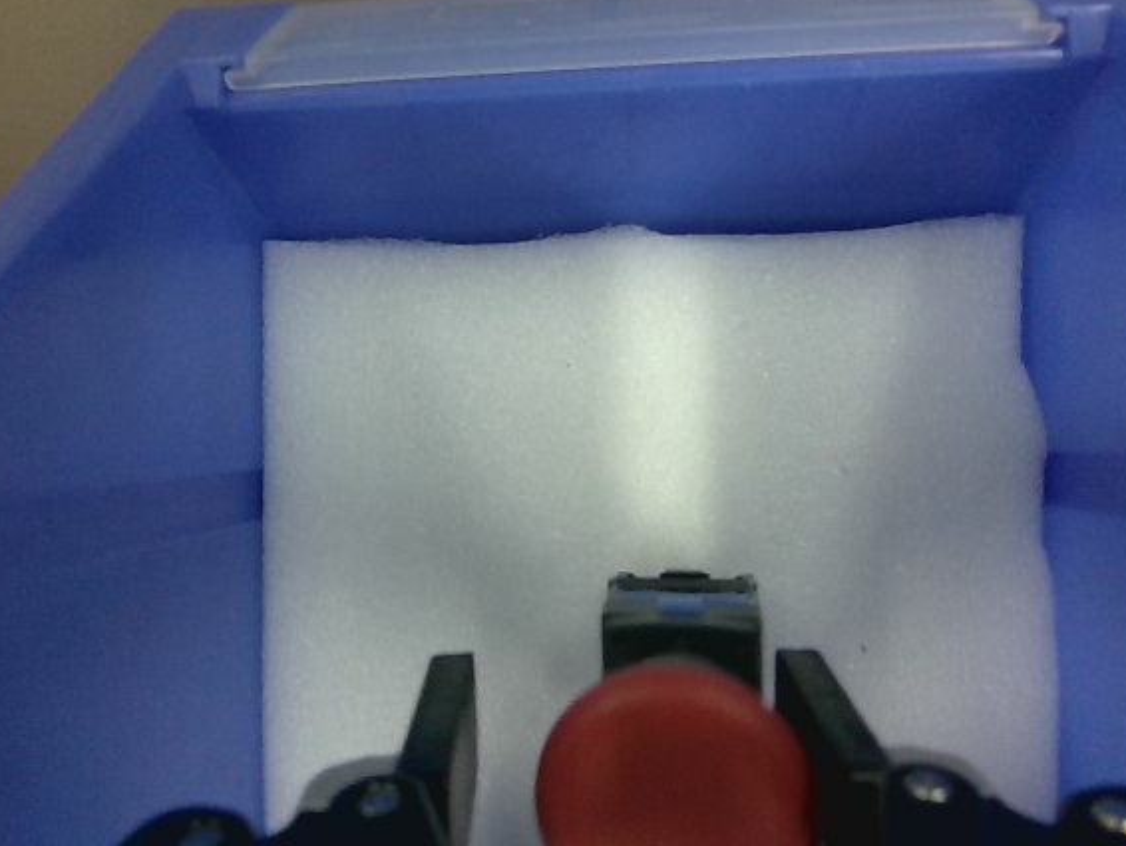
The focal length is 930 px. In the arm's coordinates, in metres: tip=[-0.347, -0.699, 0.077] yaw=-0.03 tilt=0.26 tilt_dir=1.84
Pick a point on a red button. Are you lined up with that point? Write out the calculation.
Red button: pixel (667, 755)
Where the gripper would land: (623, 701)
Gap right in the picture ≈ 0.007 m
Gap up in the picture ≈ -0.003 m
Picture right, in the arm's axes = (cos(yaw), sin(yaw)) = (cos(-0.03), sin(-0.03)) = (1.000, -0.030)
Picture up, in the arm's axes = (-sin(yaw), cos(yaw)) = (0.030, 1.000)
Move = gap right · picture right + gap up · picture up = 0.007 · (1.000, -0.030) + (-0.003) · (0.030, 1.000) = (0.007, -0.003) m
Target = tip + move = (-0.347, -0.699) + (0.007, -0.003) = (-0.340, -0.702) m
Distance to move = √(0.007² + (-0.003)²) = 0.008 m
Lined up (within 0.02 m)? 0.008 < 0.02, so yes
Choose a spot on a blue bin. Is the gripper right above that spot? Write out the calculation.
Blue bin: pixel (88, 337)
Where the gripper would land: (623, 701)
Gap right in the picture ≈ -0.084 m
Gap up in the picture ≈ 0.063 m
Picture right, in the arm's axes = (cos(yaw), sin(yaw)) = (cos(-0.03), sin(-0.03)) = (1.000, -0.030)
Picture up, in the arm's axes = (-sin(yaw), cos(yaw)) = (0.030, 1.000)
Move = gap right · picture right + gap up · picture up = -0.084 · (1.000, -0.030) + 0.063 · (0.030, 1.000) = (-0.082, 0.066) m
Target = tip + move = (-0.347, -0.699) + (-0.082, 0.066) = (-0.429, -0.633) m
Distance to move = √((-0.082)² + 0.066²) = 0.105 m
Lined up (within 0.02 m)? 0.105 ≥ 0.02, so no
